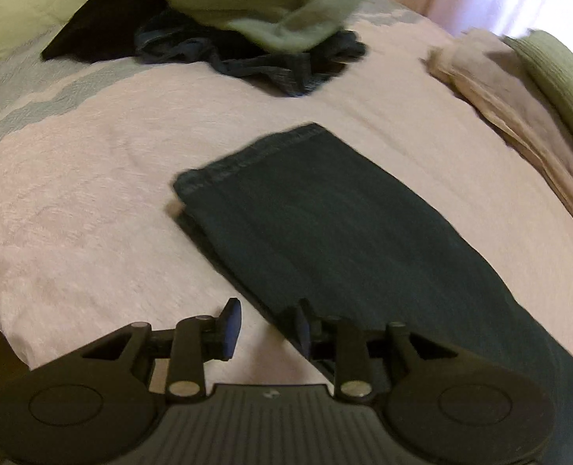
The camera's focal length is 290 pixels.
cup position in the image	not in frame
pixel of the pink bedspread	(81, 220)
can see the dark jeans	true
